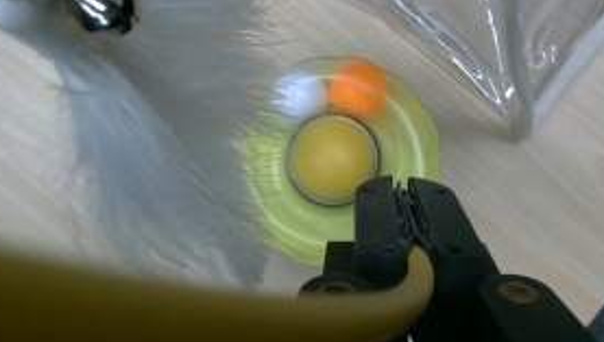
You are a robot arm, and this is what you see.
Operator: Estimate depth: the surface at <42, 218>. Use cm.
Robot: 29.0 cm.
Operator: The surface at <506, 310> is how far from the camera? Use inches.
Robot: 2.5 in.
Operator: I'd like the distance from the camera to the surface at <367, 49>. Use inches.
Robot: 10.4 in.
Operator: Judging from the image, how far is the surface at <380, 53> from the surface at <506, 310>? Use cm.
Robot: 21.8 cm.
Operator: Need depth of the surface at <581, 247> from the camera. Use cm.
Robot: 25.7 cm.
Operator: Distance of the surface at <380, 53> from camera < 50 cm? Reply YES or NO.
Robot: YES.
